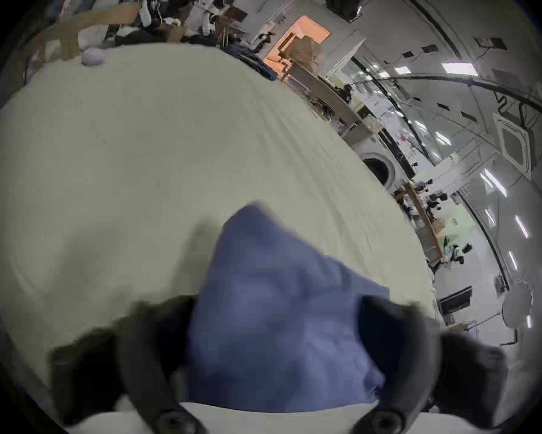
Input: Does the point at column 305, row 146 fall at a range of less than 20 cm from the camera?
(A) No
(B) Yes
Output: A
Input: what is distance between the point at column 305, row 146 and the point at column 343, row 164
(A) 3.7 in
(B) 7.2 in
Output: B
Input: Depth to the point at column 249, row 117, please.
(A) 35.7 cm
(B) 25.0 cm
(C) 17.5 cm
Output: B
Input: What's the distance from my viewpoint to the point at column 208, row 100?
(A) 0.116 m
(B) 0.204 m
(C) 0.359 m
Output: B
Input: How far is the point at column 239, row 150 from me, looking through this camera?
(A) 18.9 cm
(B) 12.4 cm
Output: A
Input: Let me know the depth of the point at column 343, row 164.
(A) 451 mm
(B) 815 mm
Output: A
